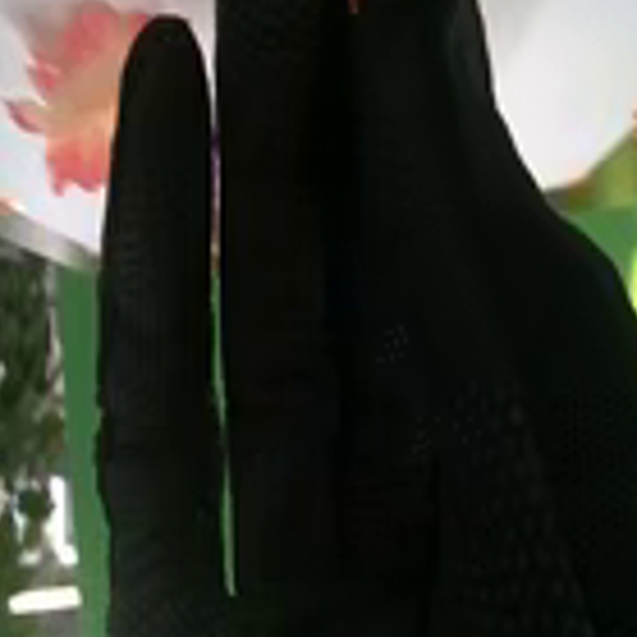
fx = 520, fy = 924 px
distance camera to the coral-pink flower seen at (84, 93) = 14 centimeters
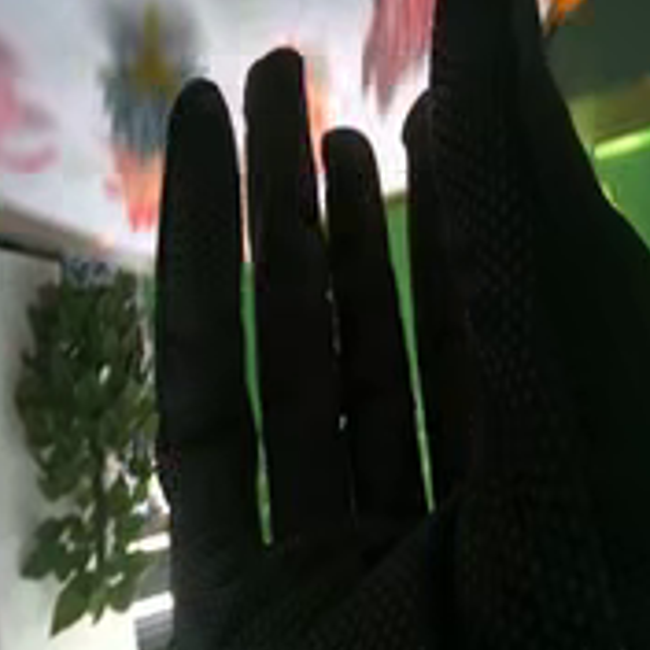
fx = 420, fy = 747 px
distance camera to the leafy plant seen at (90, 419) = 263 centimeters
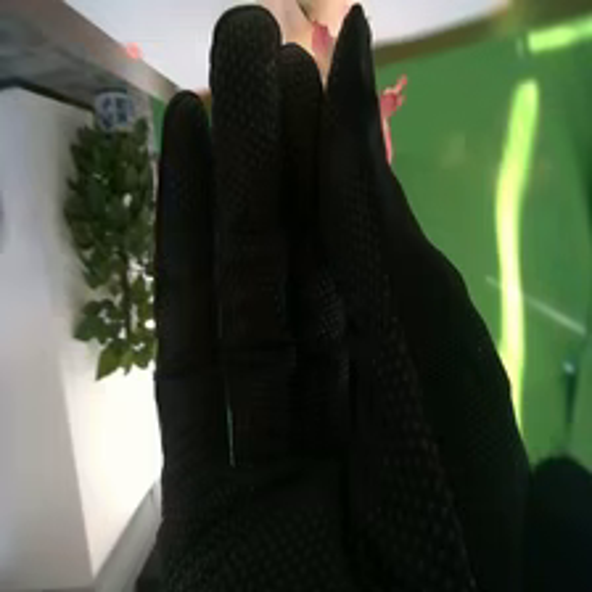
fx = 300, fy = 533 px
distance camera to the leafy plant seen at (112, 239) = 247 centimeters
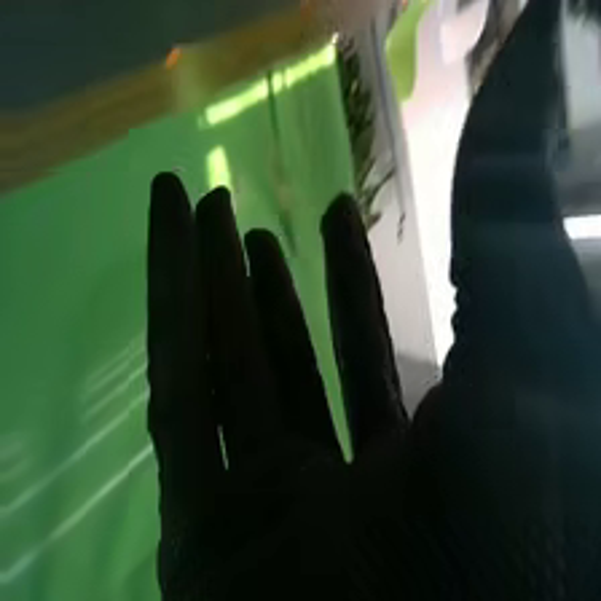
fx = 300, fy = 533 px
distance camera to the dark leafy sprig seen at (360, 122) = 293 centimeters
